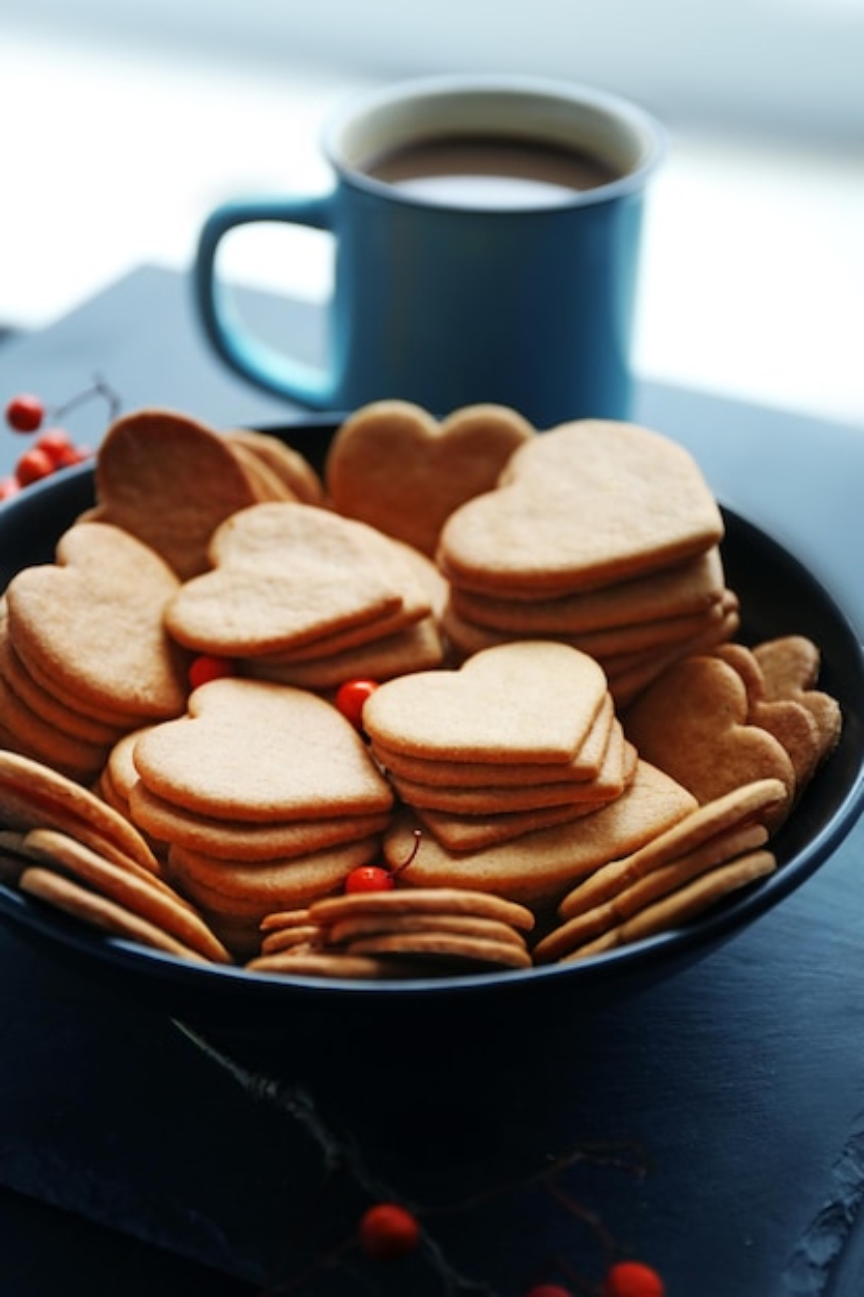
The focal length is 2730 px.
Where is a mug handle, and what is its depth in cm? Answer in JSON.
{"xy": [226, 318], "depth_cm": 71.6}
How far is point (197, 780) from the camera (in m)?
0.527
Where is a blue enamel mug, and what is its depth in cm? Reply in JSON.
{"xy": [465, 251], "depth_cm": 67.1}
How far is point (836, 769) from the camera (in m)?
0.547
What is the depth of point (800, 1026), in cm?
55.3
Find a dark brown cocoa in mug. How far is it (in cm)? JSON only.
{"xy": [490, 170], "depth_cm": 70.8}
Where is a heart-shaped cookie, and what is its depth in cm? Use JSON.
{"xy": [583, 512], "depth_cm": 57.6}
